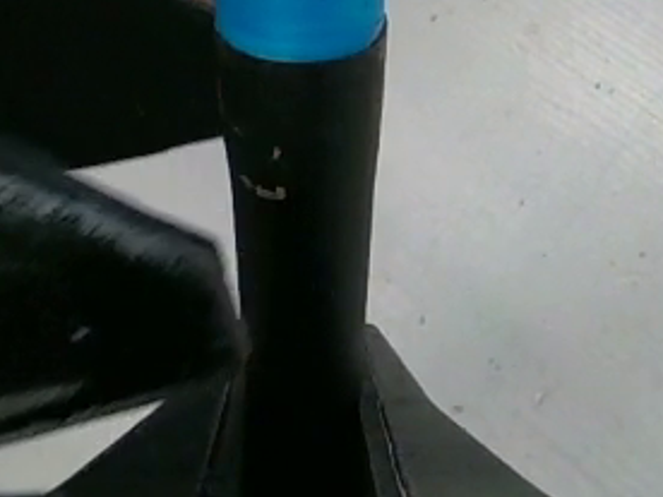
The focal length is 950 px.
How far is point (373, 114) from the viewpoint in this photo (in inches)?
3.39

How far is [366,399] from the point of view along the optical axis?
0.111m

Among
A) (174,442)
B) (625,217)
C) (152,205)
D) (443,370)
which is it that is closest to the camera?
(174,442)

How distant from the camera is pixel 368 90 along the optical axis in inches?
3.29

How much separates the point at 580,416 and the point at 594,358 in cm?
1.9

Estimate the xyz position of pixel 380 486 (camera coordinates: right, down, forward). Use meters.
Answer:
(0.004, 0.021, 0.086)

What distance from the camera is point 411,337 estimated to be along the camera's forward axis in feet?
1.112

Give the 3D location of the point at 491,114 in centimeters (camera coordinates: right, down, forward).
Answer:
(5.7, -4.8, 33.6)

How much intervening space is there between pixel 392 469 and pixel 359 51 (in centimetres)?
3.9

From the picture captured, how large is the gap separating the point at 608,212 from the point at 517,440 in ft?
0.263

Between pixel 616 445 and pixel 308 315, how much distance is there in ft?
0.753

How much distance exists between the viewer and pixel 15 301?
0.071 m

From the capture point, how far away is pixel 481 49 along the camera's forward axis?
13.45 inches

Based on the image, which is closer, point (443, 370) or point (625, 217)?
point (625, 217)

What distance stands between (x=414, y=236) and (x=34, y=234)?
28.0 cm

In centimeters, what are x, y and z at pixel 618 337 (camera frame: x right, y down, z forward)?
(9.1, 2.8, 30.2)

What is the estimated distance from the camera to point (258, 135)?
8.4cm

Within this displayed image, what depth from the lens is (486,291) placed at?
1.072ft

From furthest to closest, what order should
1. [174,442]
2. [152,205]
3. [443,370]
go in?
[152,205] → [443,370] → [174,442]

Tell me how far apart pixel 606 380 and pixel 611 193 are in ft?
0.198

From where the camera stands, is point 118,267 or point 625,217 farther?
point 625,217

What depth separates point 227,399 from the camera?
109mm

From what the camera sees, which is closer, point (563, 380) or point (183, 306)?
point (183, 306)
